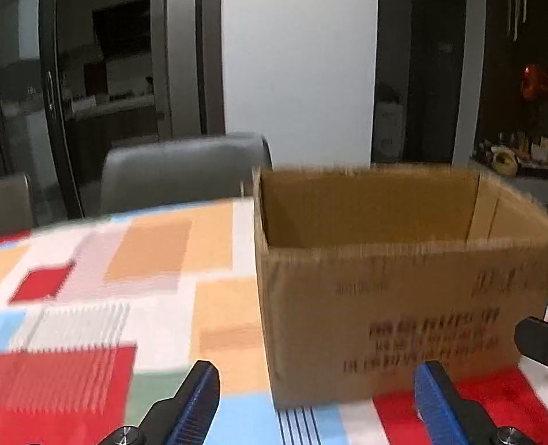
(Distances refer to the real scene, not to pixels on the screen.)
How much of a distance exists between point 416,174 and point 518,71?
2.542 meters

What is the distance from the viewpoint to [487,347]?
23.3cm

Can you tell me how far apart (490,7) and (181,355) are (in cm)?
269.1

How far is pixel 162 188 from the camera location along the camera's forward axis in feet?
2.314

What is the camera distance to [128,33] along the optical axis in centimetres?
294.1

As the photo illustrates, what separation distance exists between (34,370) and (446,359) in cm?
40.8

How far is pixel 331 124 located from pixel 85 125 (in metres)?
2.702

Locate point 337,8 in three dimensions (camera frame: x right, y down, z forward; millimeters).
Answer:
(213, -836, 1175)

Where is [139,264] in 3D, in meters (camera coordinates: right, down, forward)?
(-0.194, 0.054, 0.481)

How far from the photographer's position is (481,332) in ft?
0.734

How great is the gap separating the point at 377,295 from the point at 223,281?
0.865ft

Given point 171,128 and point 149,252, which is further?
point 171,128

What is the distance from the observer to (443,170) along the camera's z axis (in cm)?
31.9

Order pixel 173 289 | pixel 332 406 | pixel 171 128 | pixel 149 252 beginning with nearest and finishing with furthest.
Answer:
pixel 332 406
pixel 173 289
pixel 149 252
pixel 171 128

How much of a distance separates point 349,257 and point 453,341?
119mm

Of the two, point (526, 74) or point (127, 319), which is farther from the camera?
point (526, 74)

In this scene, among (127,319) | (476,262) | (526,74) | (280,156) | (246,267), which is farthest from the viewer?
(526,74)

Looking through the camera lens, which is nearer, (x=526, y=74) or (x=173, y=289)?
(x=173, y=289)

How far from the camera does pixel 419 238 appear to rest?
0.349 metres

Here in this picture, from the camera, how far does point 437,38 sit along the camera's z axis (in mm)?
2581

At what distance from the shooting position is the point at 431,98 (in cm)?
286.9

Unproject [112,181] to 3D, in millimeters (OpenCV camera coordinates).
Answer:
(-345, -95, 701)

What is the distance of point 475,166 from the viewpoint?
85.84 inches
